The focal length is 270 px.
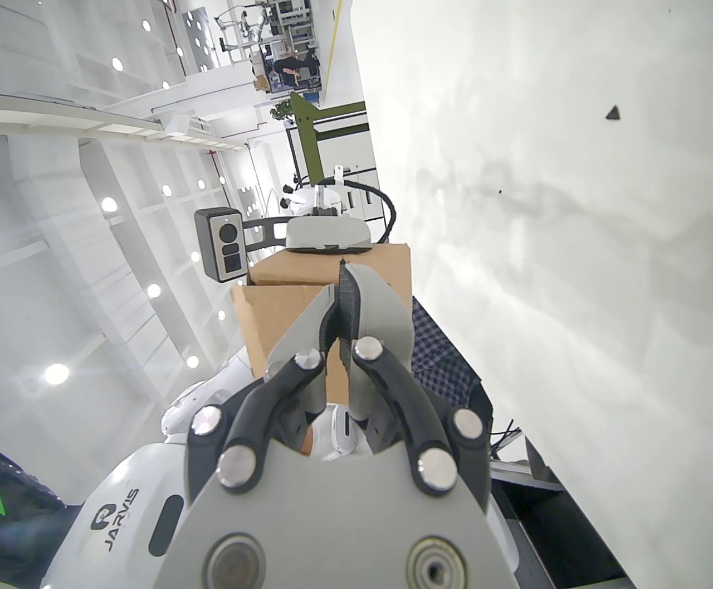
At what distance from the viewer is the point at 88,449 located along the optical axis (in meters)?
2.982

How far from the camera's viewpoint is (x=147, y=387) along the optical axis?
3869 mm

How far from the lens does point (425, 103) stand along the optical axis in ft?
1.039

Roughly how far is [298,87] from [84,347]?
5.267 meters

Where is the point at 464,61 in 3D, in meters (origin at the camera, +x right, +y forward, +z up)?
(0.101, 0.224, 0.194)

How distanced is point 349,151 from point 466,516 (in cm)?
136.8

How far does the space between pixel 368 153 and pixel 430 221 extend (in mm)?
1016

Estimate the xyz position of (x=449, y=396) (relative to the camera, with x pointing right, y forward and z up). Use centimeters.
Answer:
(27.2, 71.9, -32.2)

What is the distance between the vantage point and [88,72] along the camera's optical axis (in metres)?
3.450

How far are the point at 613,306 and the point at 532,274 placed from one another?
0.230 feet

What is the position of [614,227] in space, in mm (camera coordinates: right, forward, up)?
(147, 137, 29)

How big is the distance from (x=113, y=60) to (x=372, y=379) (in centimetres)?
630.4

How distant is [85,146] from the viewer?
3.782m

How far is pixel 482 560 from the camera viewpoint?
0.136 ft

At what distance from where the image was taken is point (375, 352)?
80 mm

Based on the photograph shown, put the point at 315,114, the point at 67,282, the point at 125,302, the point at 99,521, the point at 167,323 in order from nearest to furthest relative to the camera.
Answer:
the point at 99,521
the point at 315,114
the point at 67,282
the point at 125,302
the point at 167,323

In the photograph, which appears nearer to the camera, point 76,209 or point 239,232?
point 239,232

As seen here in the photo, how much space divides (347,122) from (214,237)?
940 millimetres

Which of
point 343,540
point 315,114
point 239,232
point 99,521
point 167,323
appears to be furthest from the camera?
point 167,323

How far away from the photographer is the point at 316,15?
3632mm

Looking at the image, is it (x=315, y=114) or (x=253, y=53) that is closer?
(x=315, y=114)

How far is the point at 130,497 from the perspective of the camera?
0.987 ft
